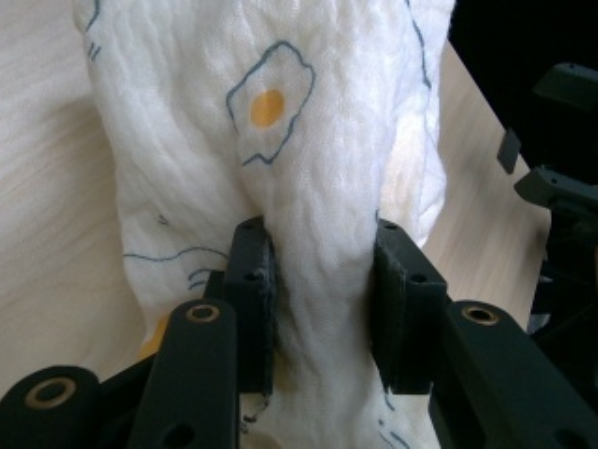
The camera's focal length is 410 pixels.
Pixel (x=15, y=354) has a depth from the camera of 12 cm.
Looking through the camera, pixel (x=329, y=388) is about 9 cm away.
Looking through the camera, pixel (x=303, y=401) is about 9 cm away.
The segment joining pixel (x=191, y=144) and pixel (x=303, y=401) has a length of 7 cm.
Comparing pixel (x=208, y=47) and pixel (x=597, y=73), the smaller distance from the camera belongs to pixel (x=208, y=47).
